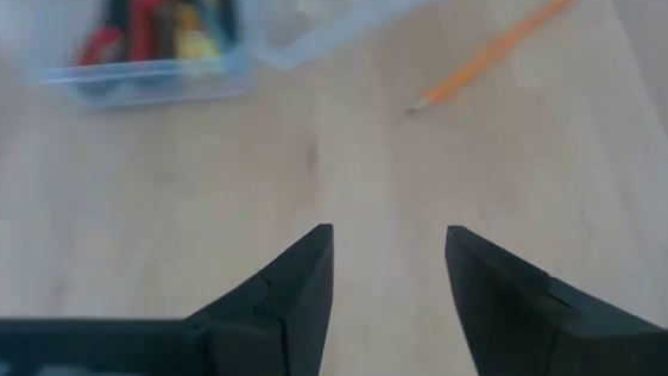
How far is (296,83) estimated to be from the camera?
25.5 cm

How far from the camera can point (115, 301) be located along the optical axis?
8.22 inches

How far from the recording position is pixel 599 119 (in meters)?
0.250

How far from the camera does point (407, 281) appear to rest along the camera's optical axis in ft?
0.701

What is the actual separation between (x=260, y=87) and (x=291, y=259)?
193 mm

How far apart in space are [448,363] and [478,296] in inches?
5.40

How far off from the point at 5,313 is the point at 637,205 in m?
0.363

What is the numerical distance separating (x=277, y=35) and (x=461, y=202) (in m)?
0.168

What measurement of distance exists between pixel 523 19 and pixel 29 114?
339 millimetres

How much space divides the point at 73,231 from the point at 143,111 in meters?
0.081

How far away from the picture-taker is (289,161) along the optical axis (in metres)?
0.237

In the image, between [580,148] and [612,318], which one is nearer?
[612,318]

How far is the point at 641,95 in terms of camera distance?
0.256m

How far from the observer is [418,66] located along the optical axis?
10.30 inches

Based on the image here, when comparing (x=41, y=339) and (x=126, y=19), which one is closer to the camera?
(x=41, y=339)

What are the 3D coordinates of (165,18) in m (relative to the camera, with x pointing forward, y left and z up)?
(0.253, 0.109, 0.110)

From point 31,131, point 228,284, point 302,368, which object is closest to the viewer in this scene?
point 302,368

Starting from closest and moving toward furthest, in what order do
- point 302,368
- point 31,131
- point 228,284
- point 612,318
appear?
point 612,318
point 302,368
point 228,284
point 31,131

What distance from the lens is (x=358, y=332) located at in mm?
205

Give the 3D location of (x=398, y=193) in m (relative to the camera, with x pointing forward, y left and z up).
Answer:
(0.231, -0.039, -0.003)

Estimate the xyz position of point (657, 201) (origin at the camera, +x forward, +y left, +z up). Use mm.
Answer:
(231, -203, -9)

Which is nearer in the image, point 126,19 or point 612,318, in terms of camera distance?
point 612,318

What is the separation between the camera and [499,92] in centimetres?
25.6
